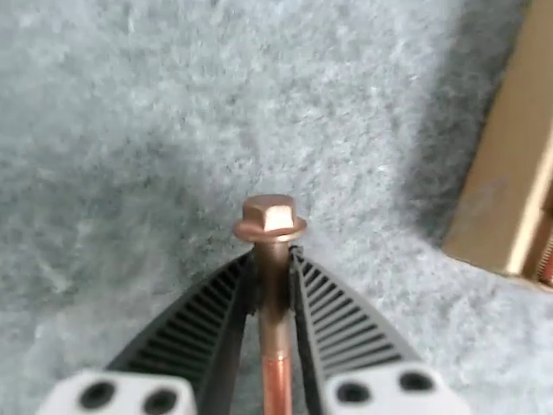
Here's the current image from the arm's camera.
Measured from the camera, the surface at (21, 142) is 145 millimetres away.
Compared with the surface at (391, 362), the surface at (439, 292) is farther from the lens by 94 millimetres.
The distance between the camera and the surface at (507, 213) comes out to 141 millimetres.
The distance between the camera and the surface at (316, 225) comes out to 165 millimetres.
